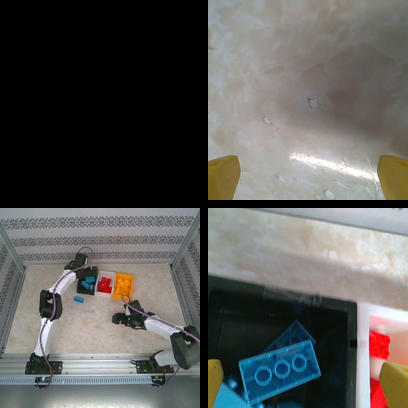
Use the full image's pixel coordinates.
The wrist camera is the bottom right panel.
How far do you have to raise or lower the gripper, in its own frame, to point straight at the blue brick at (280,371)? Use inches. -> Approximately 1.4 inches down.
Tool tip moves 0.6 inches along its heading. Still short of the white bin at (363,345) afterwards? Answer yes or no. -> Yes.
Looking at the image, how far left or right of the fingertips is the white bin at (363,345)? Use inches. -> My estimate is 2.0 inches to the right.
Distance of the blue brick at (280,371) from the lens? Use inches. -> Estimated at 5.4 inches.
